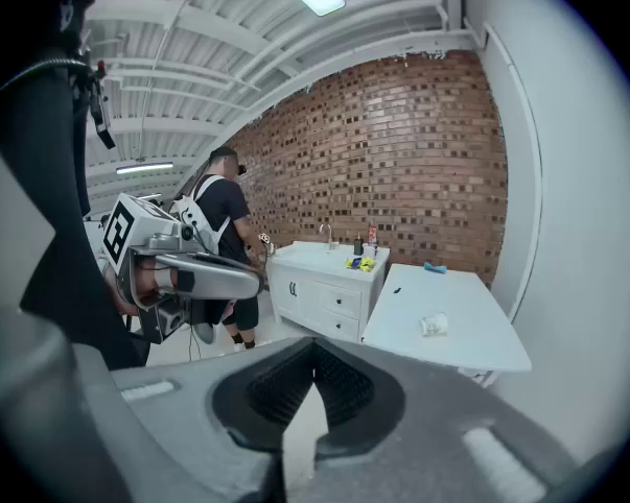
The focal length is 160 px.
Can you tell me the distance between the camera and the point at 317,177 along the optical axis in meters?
1.402

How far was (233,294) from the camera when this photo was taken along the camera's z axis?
0.437ft

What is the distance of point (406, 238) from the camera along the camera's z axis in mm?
1102

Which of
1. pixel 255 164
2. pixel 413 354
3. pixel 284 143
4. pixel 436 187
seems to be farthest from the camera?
pixel 255 164

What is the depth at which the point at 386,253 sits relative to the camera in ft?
3.802

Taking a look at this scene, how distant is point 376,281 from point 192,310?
38.01 inches

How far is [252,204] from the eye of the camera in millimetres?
2014

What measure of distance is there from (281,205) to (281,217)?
14.2 centimetres

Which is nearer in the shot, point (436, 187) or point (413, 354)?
point (413, 354)

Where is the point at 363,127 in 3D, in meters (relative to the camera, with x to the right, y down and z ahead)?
(0.381, -0.992, 1.055)

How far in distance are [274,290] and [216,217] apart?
0.861 meters

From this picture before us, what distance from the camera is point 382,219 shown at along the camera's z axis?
117.5cm

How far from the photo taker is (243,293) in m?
0.136

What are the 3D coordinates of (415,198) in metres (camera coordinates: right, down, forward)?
(0.719, -0.384, 0.999)

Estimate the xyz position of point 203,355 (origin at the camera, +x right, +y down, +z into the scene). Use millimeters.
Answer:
(-1050, 965, 1124)

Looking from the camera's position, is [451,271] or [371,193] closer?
[451,271]

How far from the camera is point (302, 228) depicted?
5.388 feet

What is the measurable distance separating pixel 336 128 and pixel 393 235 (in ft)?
3.358

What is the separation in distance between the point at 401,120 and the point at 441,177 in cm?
51.2

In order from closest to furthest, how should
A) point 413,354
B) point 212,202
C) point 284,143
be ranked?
1. point 413,354
2. point 212,202
3. point 284,143

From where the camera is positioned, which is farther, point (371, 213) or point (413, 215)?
point (371, 213)

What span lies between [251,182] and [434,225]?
208.2cm

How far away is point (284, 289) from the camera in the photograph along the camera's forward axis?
4.356 feet
